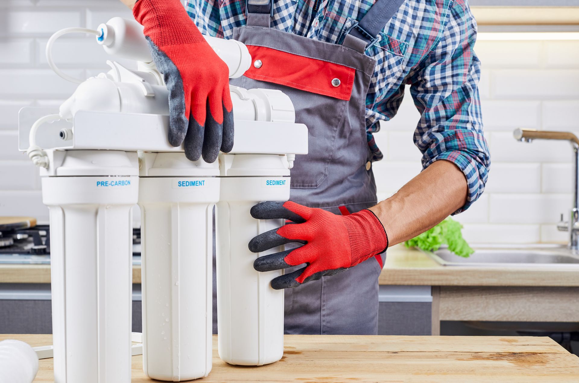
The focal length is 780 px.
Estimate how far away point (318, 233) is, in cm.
110.9
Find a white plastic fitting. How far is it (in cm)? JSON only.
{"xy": [138, 46], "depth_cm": 101.0}
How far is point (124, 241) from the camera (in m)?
0.94
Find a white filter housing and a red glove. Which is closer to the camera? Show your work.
White filter housing: pixel (177, 264), depth ≈ 97.6 cm
Red glove: pixel (318, 242), depth ≈ 110.6 cm
Compare the depths: 97.6 < 110.6
Answer: white filter housing
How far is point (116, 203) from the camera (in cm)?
91.9
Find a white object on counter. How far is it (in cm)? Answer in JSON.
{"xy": [237, 260], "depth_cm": 104.4}
